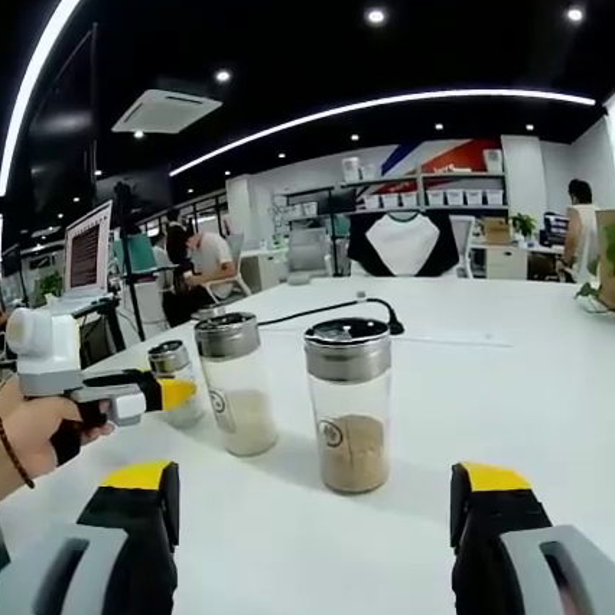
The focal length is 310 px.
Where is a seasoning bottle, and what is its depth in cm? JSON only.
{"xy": [348, 351], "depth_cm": 16.6}
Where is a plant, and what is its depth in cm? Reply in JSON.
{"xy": [524, 223], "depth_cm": 231.5}
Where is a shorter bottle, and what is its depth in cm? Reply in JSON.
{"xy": [168, 358], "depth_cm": 28.1}
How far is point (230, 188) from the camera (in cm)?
539.3
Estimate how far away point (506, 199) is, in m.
3.668
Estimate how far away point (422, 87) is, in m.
2.722
